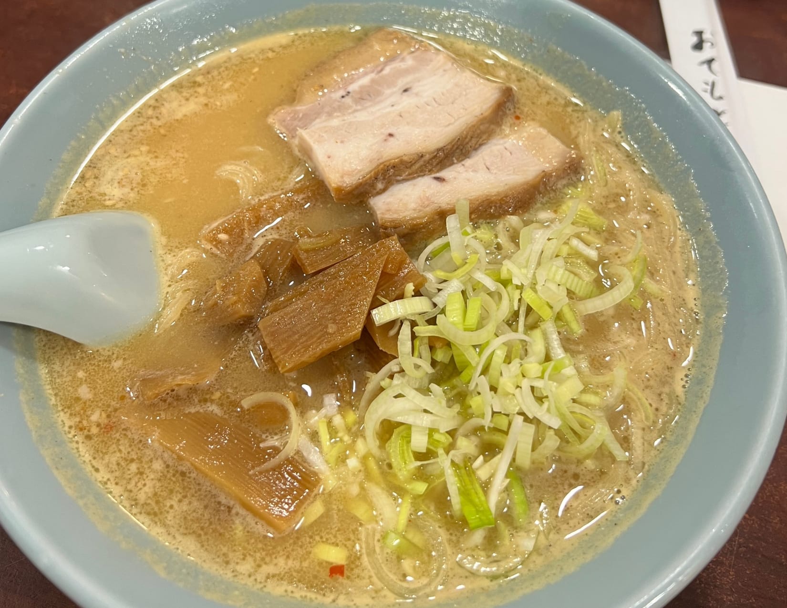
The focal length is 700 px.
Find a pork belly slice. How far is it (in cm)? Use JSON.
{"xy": [393, 121], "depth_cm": 19.1}
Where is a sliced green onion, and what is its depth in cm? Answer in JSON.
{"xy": [472, 498], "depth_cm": 15.0}
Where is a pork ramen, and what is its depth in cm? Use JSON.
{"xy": [382, 320], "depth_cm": 15.5}
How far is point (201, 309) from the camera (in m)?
0.173
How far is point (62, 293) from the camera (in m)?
0.154
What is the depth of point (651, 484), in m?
0.157
